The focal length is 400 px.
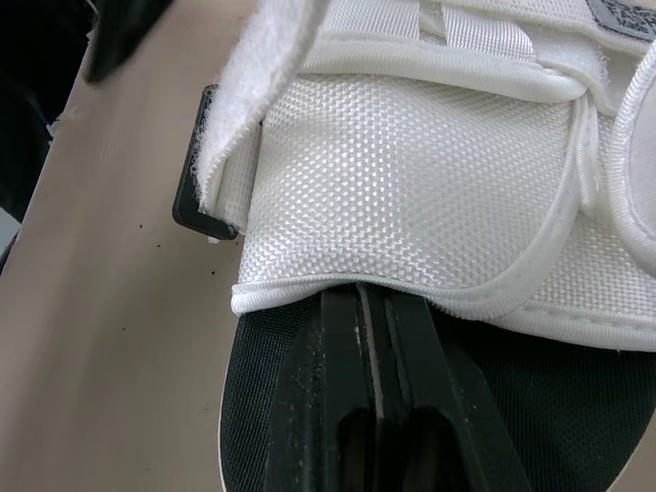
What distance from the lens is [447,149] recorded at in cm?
8.4

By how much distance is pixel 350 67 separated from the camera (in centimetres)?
8.8

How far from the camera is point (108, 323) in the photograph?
127mm

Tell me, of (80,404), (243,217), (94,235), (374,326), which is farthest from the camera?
(94,235)

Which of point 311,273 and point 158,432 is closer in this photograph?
point 311,273

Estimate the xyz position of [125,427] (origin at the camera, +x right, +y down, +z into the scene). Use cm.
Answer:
(-5.7, 5.1, 11.1)

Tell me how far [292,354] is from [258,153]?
47 millimetres

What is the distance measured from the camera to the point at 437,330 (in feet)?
0.23

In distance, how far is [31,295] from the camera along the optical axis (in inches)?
5.40

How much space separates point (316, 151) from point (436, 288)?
0.122ft

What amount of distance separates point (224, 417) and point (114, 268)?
0.08 m

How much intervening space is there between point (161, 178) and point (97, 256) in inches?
1.41

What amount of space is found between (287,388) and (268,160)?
0.05 meters

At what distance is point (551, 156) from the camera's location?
8.8cm

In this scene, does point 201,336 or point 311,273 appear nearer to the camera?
point 311,273

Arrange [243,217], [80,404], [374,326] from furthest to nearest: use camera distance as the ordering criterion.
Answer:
[80,404] → [243,217] → [374,326]

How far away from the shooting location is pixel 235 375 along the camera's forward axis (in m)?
0.09

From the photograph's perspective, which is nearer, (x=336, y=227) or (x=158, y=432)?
(x=336, y=227)

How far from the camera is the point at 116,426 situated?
0.11 metres

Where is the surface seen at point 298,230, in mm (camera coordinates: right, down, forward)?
(-6, -3, 78)

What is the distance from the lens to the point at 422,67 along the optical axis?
0.09 m

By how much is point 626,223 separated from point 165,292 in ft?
0.40

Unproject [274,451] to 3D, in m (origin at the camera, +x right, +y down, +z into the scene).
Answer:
(-0.007, 0.028, 0.054)
